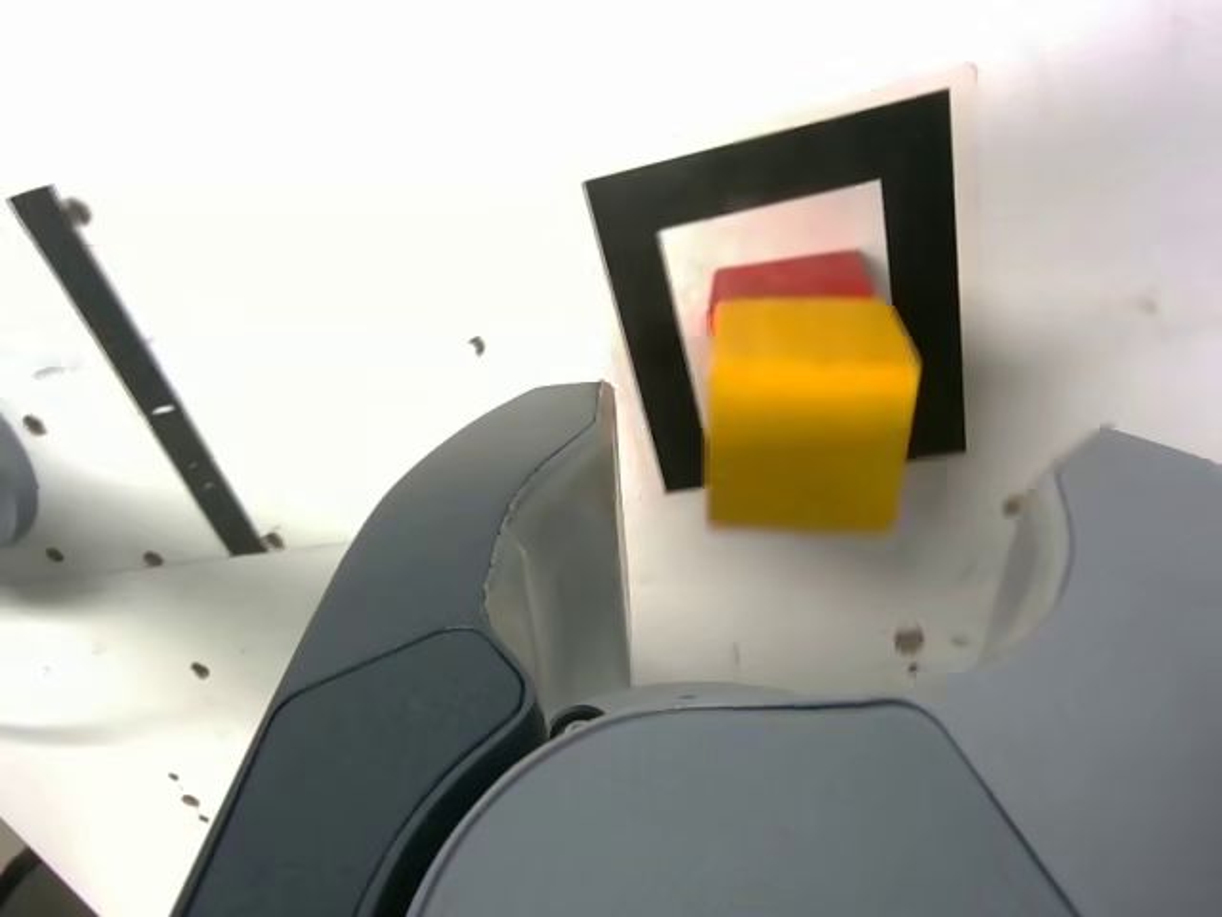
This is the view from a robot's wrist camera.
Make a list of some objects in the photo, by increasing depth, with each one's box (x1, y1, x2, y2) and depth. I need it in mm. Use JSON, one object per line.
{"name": "yellow cube", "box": [705, 298, 920, 531], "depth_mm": 147}
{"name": "red cube", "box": [706, 250, 874, 334], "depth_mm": 200}

